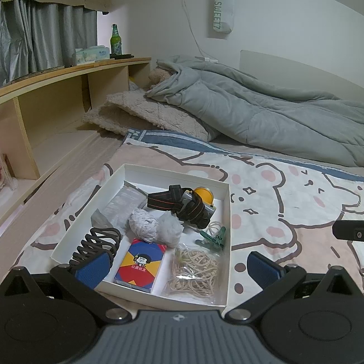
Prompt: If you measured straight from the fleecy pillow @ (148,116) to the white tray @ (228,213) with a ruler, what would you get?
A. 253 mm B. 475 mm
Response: B

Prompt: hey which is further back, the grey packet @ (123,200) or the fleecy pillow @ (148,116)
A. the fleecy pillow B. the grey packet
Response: A

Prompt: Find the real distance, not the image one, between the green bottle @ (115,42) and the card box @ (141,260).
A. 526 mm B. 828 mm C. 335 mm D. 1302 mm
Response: D

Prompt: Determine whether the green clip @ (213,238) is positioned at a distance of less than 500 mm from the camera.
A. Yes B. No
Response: A

